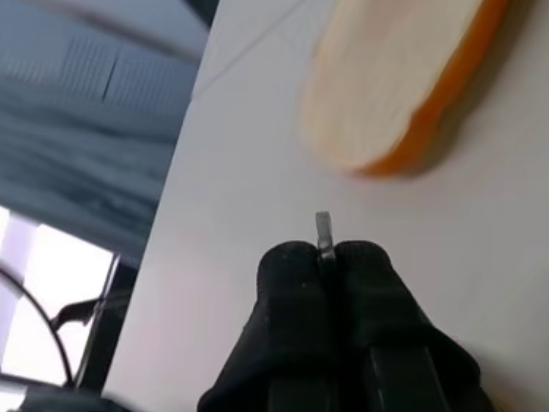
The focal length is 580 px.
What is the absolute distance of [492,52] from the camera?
18.8 centimetres

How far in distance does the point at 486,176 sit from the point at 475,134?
0.018 metres

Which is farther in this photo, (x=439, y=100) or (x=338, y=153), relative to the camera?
(x=338, y=153)

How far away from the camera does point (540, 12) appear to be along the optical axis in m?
0.174

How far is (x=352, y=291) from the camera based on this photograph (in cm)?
7.7

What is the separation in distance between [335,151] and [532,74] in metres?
0.075

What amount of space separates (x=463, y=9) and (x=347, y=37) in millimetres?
70

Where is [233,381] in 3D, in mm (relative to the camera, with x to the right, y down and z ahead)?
(-4, 19, 63)

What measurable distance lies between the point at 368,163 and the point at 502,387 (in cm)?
8.5

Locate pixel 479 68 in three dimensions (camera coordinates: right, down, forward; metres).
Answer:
(0.067, -0.045, 0.192)

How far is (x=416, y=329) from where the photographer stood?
6.7 cm

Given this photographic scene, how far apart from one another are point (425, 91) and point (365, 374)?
0.441 ft

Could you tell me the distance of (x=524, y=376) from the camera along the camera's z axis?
138 mm

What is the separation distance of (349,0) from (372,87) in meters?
0.062

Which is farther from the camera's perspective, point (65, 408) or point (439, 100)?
point (65, 408)

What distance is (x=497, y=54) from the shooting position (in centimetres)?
18.6

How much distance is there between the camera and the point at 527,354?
13.9 centimetres

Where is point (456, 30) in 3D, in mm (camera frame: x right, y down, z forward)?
(55, -53, 177)

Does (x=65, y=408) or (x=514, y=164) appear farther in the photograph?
(x=65, y=408)

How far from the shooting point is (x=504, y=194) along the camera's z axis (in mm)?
164

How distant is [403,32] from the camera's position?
0.202 metres
